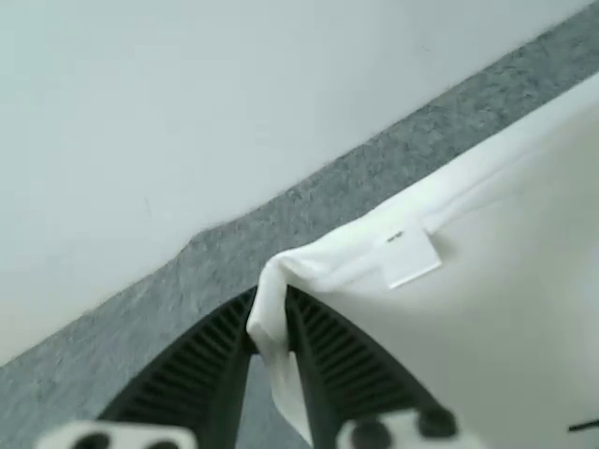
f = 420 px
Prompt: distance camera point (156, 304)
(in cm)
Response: 34.7 cm

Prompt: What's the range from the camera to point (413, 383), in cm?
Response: 8.4 cm

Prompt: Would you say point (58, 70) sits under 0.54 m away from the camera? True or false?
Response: true

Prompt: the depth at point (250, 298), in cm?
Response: 12.1 cm

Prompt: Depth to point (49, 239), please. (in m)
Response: 0.313 m

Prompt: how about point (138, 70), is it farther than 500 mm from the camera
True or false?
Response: false

